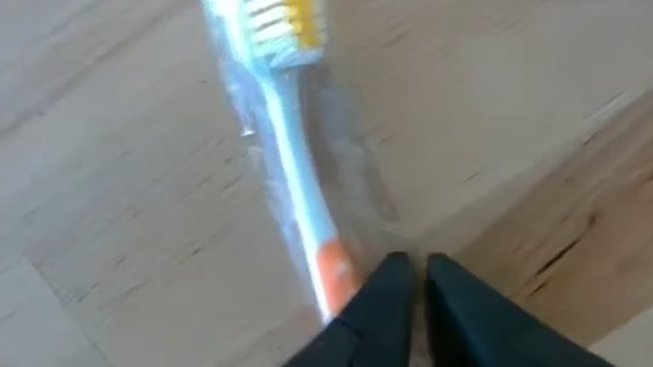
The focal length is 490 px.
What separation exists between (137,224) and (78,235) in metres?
0.011

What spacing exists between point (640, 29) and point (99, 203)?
3.88 inches

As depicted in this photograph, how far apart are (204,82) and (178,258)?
0.032m

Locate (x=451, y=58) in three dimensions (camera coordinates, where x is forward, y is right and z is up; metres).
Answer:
(0.082, 0.021, 0.021)

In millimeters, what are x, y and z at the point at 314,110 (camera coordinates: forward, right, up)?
(86, -2, 13)

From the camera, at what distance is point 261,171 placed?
8.8 cm

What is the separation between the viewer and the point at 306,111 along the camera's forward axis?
86mm

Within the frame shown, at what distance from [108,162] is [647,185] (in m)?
0.096

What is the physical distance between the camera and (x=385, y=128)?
8.6 cm

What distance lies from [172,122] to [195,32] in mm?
16

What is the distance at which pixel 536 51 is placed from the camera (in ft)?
0.266

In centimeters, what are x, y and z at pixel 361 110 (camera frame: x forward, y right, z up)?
(8.6, 0.6, 1.3)

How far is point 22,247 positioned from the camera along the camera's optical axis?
0.093 m

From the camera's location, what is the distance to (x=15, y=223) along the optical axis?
93 millimetres

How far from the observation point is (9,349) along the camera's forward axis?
9.7 cm

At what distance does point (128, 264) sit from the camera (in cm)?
9.3

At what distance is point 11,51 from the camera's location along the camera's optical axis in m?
0.087

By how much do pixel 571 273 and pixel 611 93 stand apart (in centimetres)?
3.3
